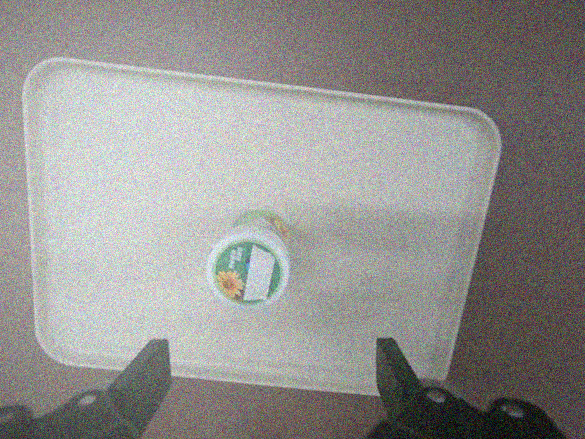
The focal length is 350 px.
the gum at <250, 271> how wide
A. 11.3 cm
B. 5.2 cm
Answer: B
